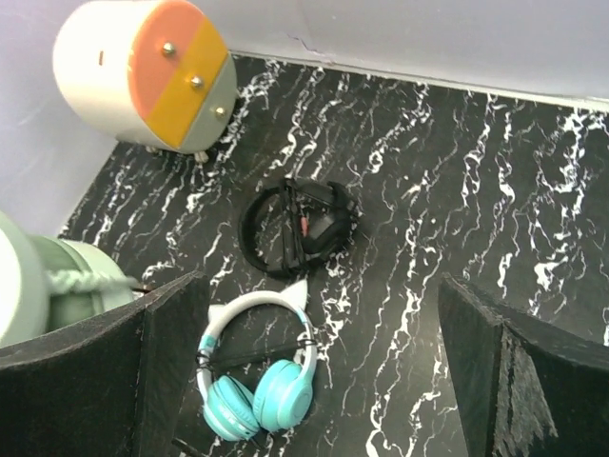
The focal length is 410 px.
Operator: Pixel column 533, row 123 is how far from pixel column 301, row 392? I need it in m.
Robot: 0.547 metres
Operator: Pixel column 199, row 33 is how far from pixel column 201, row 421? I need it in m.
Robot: 0.617 metres
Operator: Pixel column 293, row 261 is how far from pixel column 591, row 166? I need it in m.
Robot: 0.474 metres
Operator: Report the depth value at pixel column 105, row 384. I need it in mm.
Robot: 84 millimetres
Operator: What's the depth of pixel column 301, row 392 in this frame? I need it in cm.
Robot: 53.5 centimetres
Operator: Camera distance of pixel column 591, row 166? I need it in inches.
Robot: 22.9 inches
